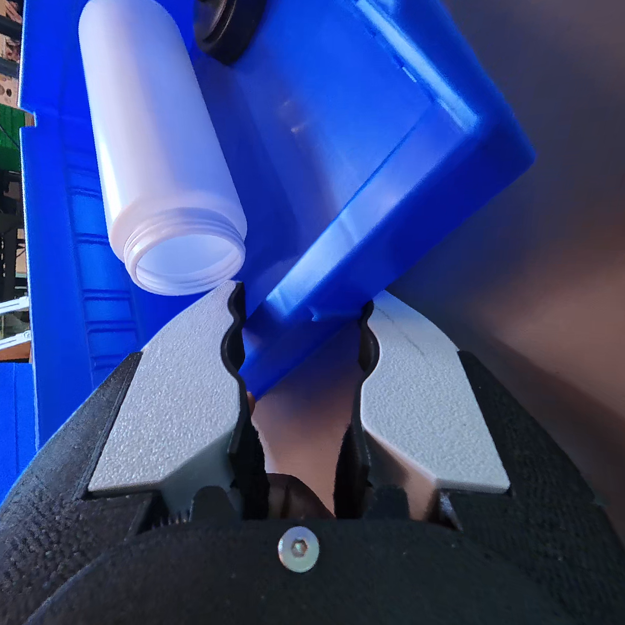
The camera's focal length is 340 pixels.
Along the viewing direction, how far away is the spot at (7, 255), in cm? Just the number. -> 197.7
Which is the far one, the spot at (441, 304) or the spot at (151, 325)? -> spot at (151, 325)
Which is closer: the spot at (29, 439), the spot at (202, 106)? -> spot at (202, 106)
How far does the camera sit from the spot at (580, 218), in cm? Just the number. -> 9.5
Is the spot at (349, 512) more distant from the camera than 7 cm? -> yes
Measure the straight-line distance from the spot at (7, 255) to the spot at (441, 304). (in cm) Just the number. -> 263.5
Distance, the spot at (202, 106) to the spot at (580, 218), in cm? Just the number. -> 18.5
